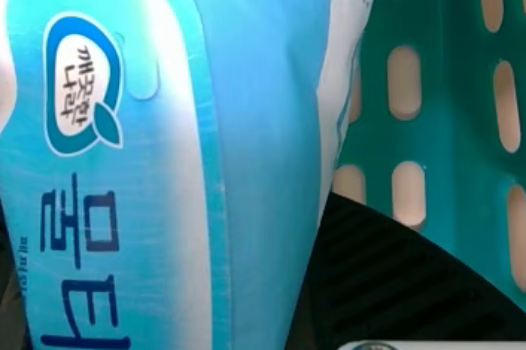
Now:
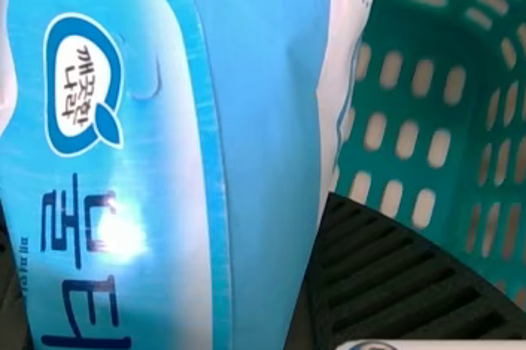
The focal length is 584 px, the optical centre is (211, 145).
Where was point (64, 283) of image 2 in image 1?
moved
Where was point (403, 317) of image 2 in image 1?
on the gripper
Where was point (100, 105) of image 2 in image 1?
moved
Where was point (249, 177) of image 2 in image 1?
moved
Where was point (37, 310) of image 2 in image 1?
moved
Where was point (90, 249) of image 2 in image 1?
moved
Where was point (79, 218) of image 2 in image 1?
moved
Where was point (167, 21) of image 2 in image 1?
moved
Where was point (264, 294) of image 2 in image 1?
moved
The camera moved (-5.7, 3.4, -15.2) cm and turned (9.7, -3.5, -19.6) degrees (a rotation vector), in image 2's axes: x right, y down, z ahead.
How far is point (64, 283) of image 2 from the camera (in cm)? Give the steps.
In image 1: it moved, so can't triangulate
Depth ≈ 8.4 cm
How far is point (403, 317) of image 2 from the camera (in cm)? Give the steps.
In image 1: it moves with the camera, so can't triangulate
Depth ≈ 8.2 cm
